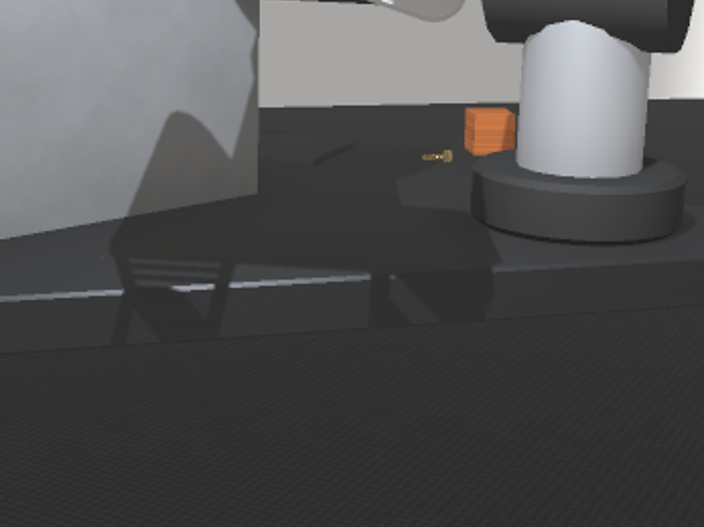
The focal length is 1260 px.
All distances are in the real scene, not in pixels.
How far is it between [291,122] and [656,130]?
12.70 inches

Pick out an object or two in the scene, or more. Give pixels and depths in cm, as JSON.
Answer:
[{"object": "cube", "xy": [489, 130], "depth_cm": 97.6}]

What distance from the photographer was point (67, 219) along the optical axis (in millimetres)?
727

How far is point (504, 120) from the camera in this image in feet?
3.20

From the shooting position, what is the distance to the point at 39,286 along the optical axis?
0.61m

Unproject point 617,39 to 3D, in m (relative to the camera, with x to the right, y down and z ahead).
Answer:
(0.151, -0.127, 0.713)

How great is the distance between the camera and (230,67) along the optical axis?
0.79 meters

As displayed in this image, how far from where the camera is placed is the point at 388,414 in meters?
2.77

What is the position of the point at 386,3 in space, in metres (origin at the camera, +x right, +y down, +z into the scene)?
(0.016, -0.118, 0.564)

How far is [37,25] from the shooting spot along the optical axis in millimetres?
685

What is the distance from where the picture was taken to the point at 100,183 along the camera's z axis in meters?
0.74

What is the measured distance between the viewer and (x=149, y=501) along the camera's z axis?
91.96 inches
